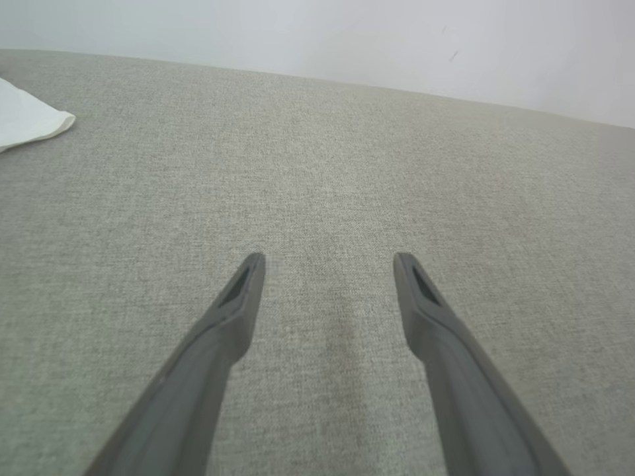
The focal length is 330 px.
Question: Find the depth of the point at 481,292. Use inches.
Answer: 6.2 in

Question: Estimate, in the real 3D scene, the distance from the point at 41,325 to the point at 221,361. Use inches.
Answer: 3.4 in

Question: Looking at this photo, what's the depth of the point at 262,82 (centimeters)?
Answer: 28.6 cm

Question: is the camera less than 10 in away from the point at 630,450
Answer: Yep

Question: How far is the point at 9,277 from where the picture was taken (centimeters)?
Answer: 12.4 cm

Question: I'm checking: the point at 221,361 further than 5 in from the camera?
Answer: Nope

